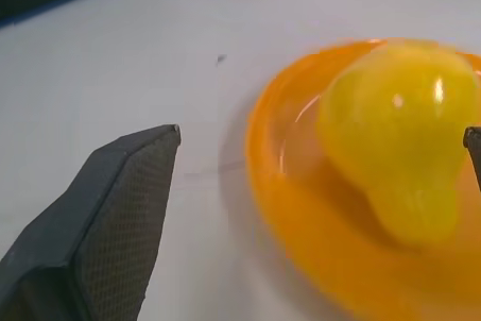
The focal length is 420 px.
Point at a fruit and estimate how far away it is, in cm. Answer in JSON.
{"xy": [395, 115], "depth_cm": 16.5}
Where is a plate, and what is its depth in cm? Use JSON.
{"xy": [301, 198], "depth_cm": 19.3}
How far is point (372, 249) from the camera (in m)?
0.176
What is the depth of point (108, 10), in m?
0.320
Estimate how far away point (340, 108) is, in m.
0.178
